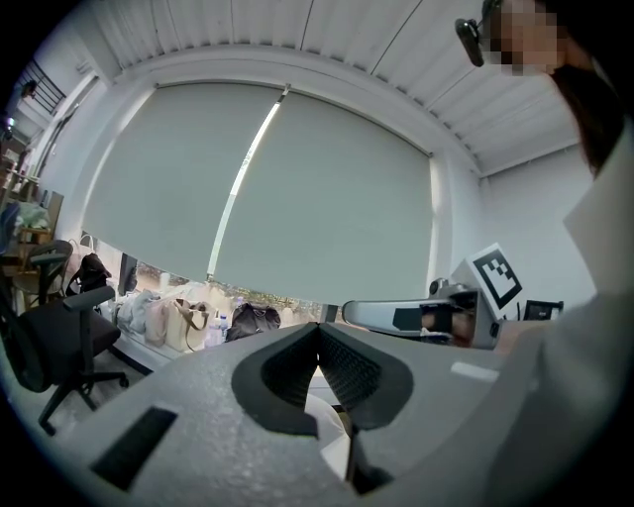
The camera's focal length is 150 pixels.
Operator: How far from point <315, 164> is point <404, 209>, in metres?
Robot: around 0.855 m
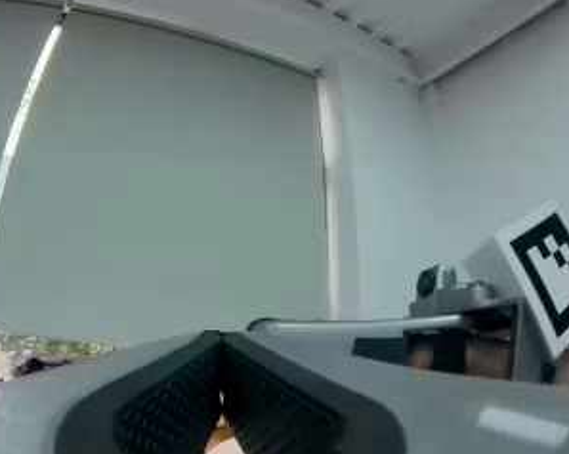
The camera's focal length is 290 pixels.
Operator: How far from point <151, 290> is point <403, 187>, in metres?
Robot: around 1.679 m
